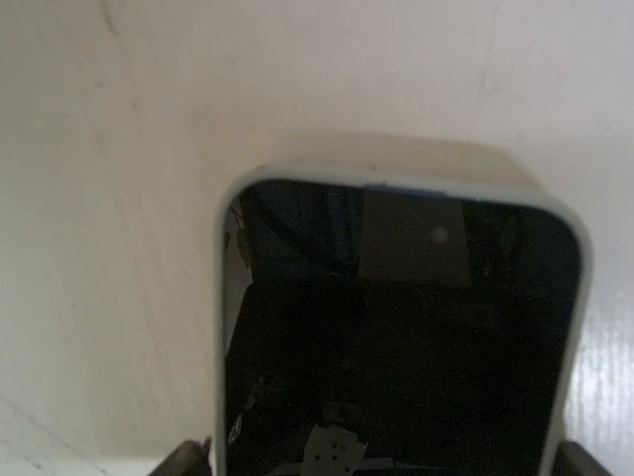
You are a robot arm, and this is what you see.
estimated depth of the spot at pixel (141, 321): 0.106 m
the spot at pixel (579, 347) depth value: 0.082 m
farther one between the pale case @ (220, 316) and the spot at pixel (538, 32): the pale case @ (220, 316)
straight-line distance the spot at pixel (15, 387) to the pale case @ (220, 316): 0.065 m
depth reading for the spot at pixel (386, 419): 0.089 m
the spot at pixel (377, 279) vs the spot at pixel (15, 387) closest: the spot at pixel (377, 279)
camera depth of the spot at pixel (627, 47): 0.067 m
